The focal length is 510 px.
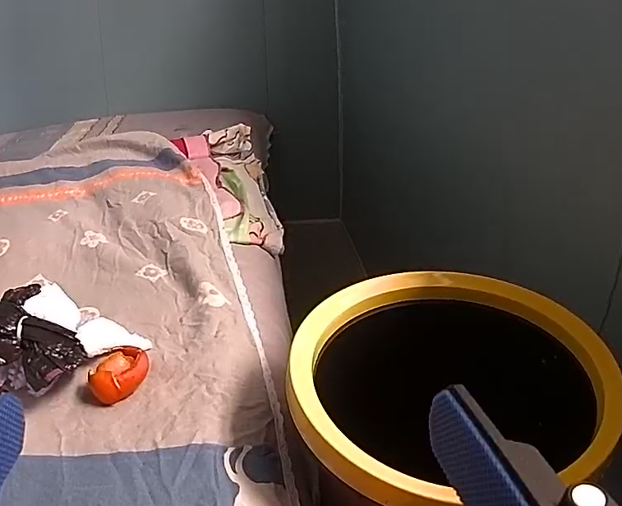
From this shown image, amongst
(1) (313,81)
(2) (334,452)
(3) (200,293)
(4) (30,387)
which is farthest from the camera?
(1) (313,81)

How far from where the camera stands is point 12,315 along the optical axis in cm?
42.2

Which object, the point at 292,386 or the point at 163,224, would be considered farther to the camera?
the point at 163,224

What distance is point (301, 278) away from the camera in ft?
5.33

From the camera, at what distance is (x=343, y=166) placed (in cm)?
190.9

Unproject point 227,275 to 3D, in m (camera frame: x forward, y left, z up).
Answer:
(0.622, 0.104, -0.028)

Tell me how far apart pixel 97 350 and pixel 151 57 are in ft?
4.93

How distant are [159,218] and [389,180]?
0.75m

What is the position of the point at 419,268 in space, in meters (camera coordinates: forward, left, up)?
(1.111, -0.243, -0.035)

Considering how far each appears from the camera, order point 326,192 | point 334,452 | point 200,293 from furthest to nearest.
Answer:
point 326,192, point 200,293, point 334,452

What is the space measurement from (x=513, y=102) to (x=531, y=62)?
0.240ft

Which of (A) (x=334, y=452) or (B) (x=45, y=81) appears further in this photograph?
(B) (x=45, y=81)

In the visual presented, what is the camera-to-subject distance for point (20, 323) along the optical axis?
41.8 cm

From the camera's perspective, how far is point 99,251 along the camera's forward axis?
2.216 feet

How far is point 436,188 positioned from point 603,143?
0.53 m

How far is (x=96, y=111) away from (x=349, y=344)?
5.404ft

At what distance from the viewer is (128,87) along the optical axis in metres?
1.71

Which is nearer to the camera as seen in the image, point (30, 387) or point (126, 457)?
point (126, 457)

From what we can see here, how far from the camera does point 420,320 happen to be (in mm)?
485

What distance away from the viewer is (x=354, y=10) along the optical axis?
146.8 cm

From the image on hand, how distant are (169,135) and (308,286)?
626mm

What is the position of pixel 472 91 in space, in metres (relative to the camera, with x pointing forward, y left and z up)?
(0.774, -0.271, 0.259)

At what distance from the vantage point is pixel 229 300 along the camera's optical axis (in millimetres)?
571
